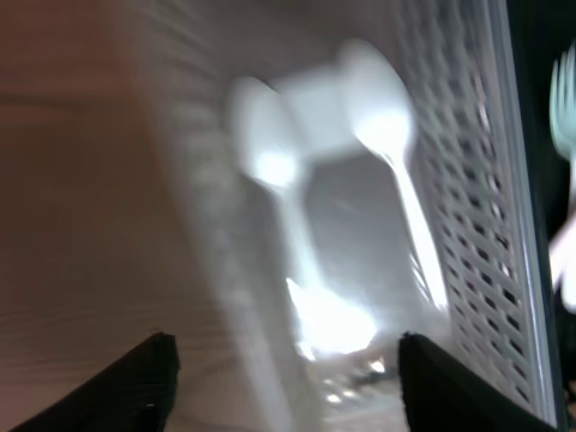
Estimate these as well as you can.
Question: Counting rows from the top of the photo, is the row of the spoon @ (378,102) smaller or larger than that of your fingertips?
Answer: Smaller.

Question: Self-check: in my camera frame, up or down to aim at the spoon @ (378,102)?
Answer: Up.

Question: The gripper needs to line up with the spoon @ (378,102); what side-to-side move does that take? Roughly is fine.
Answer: Right: 6 cm.

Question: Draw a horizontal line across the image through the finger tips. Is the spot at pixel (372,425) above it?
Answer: No.

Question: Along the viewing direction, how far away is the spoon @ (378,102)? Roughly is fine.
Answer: Roughly 23 cm.

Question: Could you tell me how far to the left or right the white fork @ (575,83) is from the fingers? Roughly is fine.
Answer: Right: 16 cm.

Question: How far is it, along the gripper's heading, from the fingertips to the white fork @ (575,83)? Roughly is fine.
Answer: Roughly 15 cm.

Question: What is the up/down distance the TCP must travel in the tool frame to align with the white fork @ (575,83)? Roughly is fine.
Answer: Up: 5 cm.

